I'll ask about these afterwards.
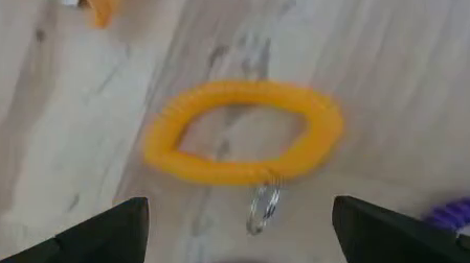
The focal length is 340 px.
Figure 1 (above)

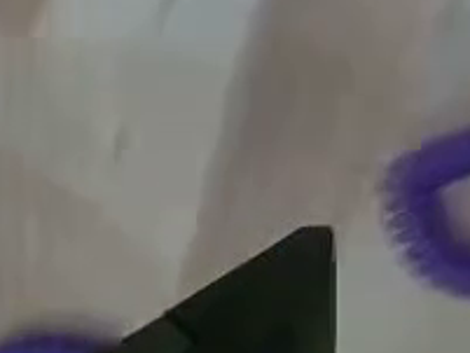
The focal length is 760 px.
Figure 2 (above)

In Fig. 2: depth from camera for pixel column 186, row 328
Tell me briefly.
It's 0.073 metres away.
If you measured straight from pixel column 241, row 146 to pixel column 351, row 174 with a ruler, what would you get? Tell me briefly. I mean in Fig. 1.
Somewhere around 0.037 metres.
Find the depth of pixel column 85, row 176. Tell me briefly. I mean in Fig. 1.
It's 0.112 metres away.
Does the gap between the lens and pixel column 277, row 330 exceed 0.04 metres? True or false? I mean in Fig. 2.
True.
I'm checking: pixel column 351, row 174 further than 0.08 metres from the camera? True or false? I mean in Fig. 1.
True.
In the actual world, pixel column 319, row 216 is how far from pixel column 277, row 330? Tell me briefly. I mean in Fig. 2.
Somewhere around 0.037 metres.
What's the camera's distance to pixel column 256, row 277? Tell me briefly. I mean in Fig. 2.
It's roughly 0.086 metres from the lens.
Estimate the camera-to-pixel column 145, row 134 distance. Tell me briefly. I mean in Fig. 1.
0.113 metres.
